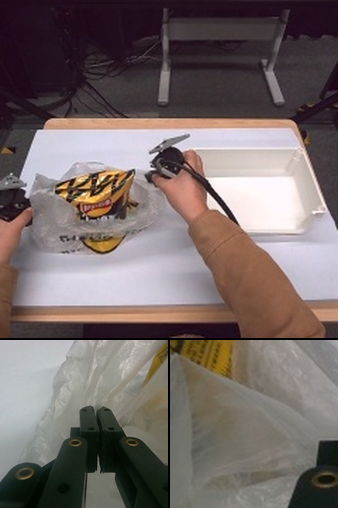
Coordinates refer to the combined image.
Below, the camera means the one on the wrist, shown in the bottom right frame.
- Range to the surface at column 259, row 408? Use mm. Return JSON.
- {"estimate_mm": 154}
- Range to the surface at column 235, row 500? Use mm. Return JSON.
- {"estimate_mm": 156}
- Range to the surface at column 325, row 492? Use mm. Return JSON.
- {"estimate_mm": 65}
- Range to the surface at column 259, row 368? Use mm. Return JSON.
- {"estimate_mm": 179}
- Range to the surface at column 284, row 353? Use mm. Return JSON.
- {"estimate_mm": 180}
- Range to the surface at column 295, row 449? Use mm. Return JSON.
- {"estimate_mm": 164}
